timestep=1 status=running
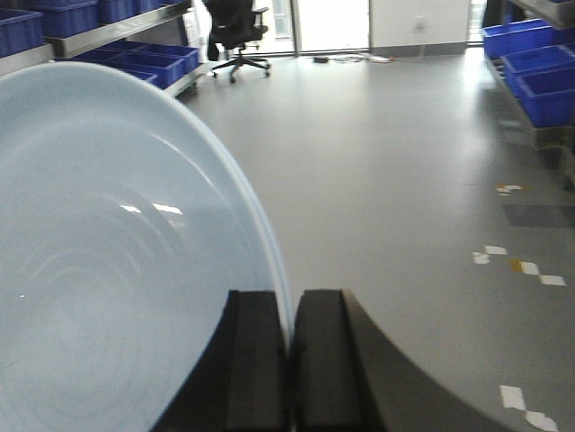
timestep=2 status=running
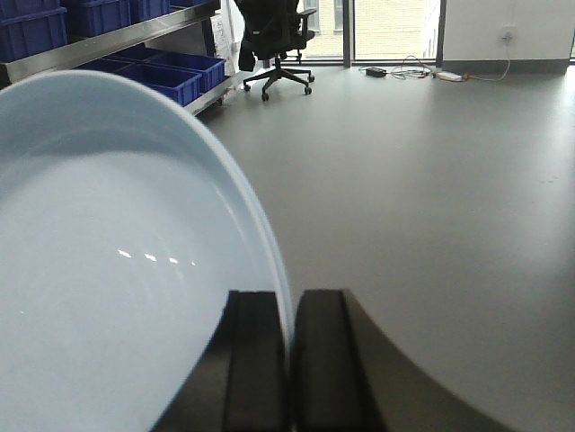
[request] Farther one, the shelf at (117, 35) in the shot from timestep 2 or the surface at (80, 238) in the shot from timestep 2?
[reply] The shelf at (117, 35) in the shot from timestep 2.
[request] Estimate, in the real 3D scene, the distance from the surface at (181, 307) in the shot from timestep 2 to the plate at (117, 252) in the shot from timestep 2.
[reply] 0.035 metres.
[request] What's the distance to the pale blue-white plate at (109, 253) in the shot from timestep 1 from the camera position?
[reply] 0.178 metres.
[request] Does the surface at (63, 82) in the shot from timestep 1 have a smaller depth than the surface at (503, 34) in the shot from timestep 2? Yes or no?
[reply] Yes.
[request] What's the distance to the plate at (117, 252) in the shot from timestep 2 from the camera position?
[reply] 0.171 metres.
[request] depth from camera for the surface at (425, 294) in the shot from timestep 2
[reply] 1.510 metres.
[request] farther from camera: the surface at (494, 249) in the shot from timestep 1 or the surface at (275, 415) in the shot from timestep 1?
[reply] The surface at (494, 249) in the shot from timestep 1.
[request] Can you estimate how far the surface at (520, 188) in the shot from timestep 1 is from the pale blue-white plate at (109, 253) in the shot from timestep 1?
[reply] 2.212 metres.
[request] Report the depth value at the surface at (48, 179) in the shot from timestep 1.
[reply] 0.189 metres.
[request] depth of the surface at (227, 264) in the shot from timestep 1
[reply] 0.163 metres.
